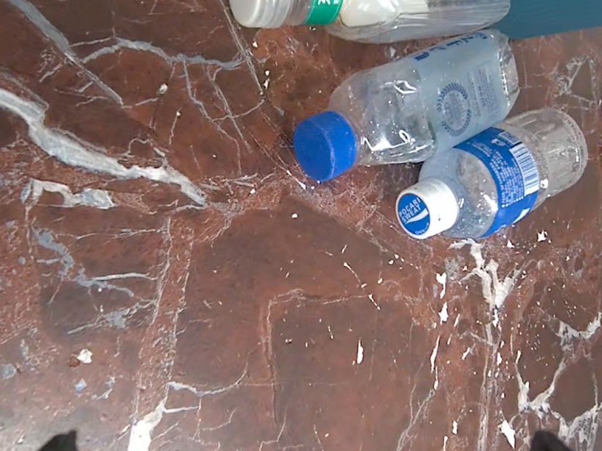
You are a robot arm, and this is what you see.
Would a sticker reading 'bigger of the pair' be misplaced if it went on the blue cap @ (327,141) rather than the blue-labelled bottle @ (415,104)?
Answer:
yes
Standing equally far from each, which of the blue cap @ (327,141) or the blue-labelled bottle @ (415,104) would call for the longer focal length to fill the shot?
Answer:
the blue cap
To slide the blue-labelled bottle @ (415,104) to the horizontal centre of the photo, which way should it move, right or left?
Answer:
left
